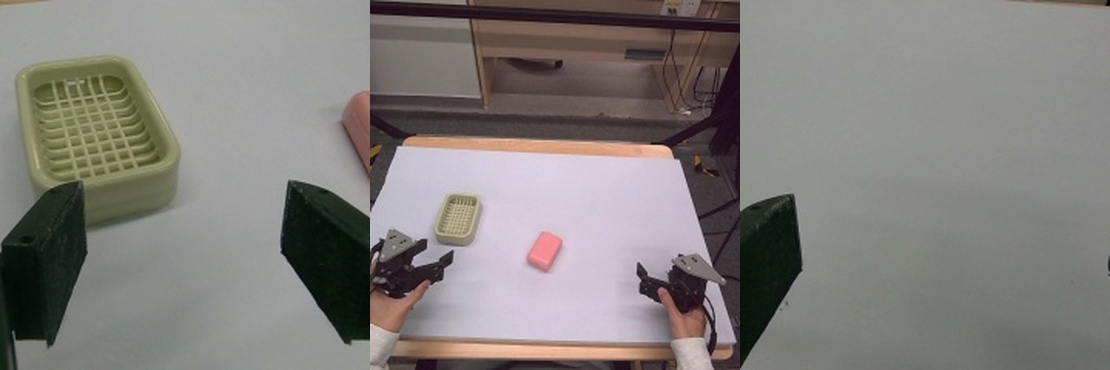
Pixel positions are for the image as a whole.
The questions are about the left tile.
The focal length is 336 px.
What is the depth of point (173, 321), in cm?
16.1
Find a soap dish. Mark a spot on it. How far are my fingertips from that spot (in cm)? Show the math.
Where the fingertips would meet: pixel (178, 207), depth ≈ 11.4 cm
Soap dish: pixel (98, 130), depth ≈ 22.6 cm
Ahead = object depth − fingertip depth = 22.6 − 11.4 = 11.2 cm
Right of the fingertips ≈ -4.5 cm
Down from the fingertips ≈ -4.5 cm
Total distance = √(ahead² + right² + down²) = √(11.2² + (-4.5)² + (-4.5)²) = 12.9 cm
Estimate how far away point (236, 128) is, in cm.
25.5
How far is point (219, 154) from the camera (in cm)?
23.5
